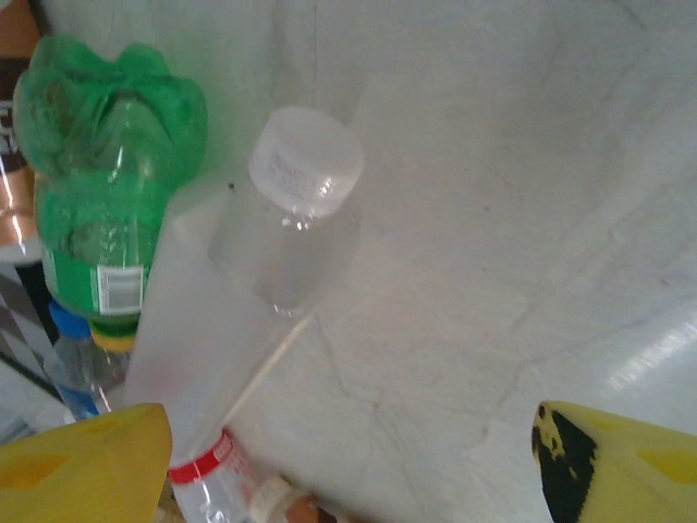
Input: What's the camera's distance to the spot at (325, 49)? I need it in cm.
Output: 13.7 cm.
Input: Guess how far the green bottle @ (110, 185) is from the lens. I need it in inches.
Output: 5.7 in.
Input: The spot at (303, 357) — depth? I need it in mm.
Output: 227 mm.
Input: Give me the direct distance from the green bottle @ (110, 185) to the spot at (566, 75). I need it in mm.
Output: 143 mm.
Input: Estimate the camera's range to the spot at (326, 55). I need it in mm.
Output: 137 mm.
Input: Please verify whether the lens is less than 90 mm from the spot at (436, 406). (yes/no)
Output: No.
